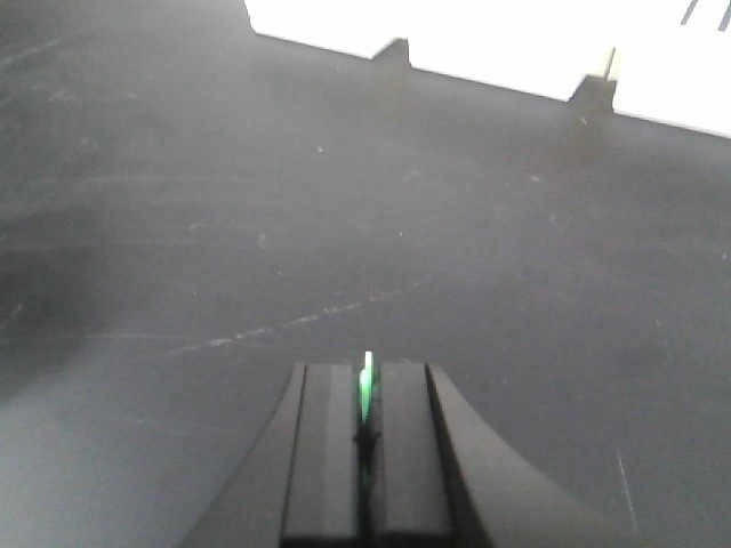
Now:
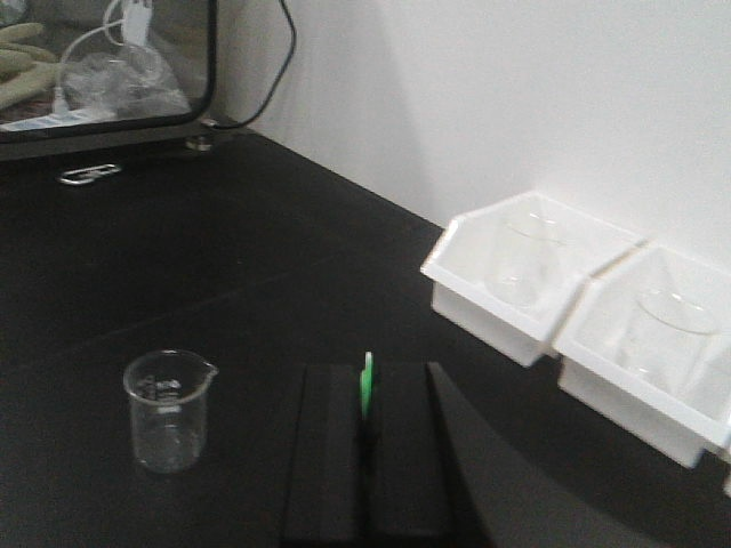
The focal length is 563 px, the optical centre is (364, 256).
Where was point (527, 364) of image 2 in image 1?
[375, 54]
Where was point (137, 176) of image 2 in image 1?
out of view
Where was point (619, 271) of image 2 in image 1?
out of view
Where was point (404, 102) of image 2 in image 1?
out of view
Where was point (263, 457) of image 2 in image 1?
on the gripper
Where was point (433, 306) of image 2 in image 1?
[254, 27]
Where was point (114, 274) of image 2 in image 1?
out of view
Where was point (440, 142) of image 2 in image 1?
out of view
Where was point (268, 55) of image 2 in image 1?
out of view
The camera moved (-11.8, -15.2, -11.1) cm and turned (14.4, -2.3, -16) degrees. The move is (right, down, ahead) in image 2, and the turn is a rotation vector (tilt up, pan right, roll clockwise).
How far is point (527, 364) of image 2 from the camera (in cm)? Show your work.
Match in image 1: (375, 54)
Lens distortion: small
With the camera's turn undone = (375, 54) rotated by (-14.4, 2.3, 16) degrees = (430, 214)
Shift in y = 214 − 364 = -150 px
Pixels from centre = 214 − 256 = -42 px
Depth = (focal length × move down − pixels from centre × move ahead) / shift = (563 × (-15.2) − (-42) × (-11.1)) / (-150) = (-8557.6 − 466.2) / (-150) = -9023.8 / (-150) = 60.2 cm
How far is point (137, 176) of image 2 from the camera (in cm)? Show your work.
Match in image 1: out of view, so can't triangulate
Depth ≈ 88.1 cm
